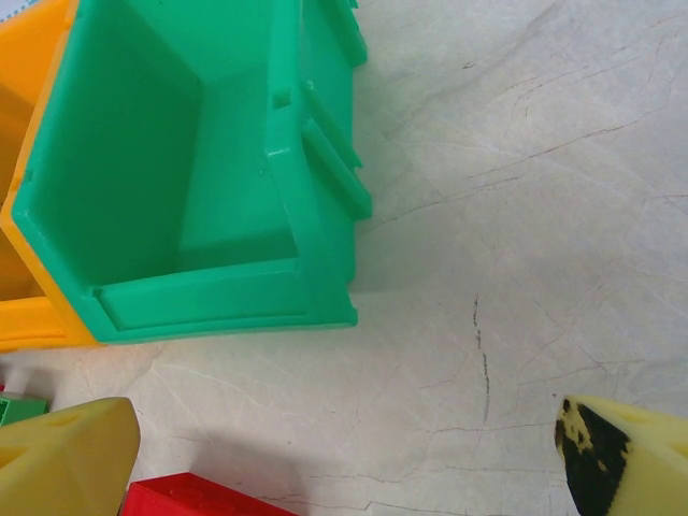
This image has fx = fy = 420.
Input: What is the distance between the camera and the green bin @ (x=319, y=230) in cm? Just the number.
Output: 12.9
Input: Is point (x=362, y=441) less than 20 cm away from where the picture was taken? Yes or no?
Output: Yes
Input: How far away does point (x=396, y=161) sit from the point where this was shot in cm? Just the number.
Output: 19.5
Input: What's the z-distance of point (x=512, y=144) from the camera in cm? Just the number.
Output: 17.5
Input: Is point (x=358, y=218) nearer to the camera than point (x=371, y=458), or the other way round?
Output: point (x=371, y=458)
